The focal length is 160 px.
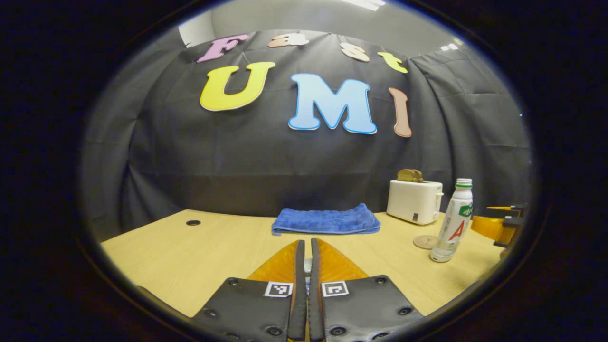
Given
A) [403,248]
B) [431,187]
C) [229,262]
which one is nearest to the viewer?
[229,262]

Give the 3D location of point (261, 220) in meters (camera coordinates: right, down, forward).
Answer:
(-0.173, 0.205, 0.565)

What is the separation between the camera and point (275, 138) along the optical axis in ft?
1.85

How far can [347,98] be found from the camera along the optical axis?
1.916ft

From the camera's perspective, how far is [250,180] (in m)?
0.57

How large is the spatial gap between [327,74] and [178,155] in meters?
0.83

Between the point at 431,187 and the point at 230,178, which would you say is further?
the point at 230,178

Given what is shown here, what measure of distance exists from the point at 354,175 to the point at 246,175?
1.422 ft

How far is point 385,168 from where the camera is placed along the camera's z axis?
2.040 feet

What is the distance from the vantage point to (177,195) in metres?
0.55

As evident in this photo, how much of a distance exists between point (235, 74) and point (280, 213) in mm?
783

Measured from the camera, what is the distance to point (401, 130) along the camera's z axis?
63.0cm

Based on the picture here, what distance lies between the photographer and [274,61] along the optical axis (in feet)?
1.80

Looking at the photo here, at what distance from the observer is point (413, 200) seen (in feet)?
1.48

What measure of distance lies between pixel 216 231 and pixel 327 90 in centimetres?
77.6

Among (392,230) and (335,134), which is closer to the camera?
(392,230)

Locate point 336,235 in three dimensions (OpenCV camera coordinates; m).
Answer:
(0.098, 0.216, 0.432)

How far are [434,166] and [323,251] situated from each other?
0.93 metres

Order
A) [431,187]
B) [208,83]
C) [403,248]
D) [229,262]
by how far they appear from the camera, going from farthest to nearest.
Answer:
1. [208,83]
2. [431,187]
3. [403,248]
4. [229,262]

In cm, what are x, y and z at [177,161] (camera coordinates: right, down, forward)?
(-59.5, -7.3, 52.0)

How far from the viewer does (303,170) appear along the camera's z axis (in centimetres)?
58.2

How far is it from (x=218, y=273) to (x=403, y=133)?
93.1 centimetres

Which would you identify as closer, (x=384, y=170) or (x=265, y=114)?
(x=265, y=114)
